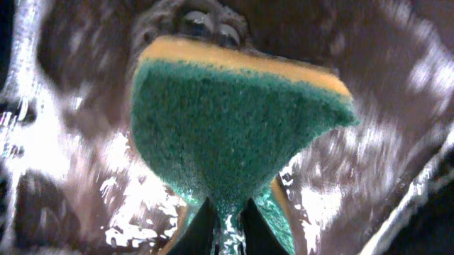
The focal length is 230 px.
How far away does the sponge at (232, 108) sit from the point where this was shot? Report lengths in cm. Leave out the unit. 7.9
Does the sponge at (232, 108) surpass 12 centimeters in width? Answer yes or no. no
